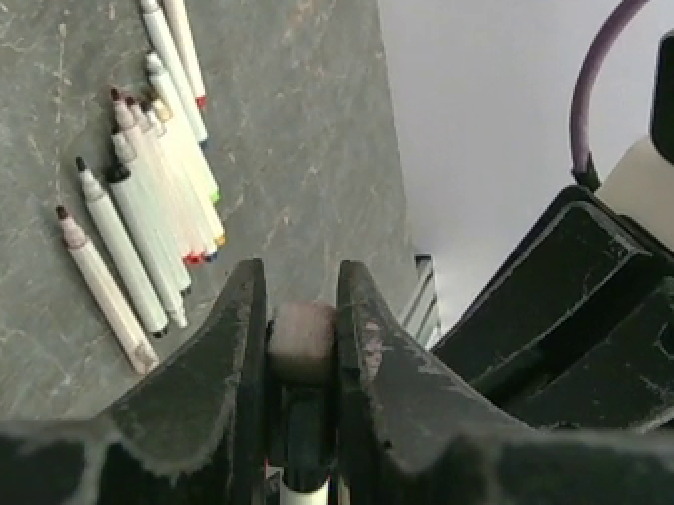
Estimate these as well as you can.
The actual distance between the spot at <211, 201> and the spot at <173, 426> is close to three hundred seven millimetres.
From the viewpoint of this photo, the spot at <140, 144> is three hundred eighteen millimetres away.
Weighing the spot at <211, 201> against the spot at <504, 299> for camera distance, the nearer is the spot at <504, 299>.
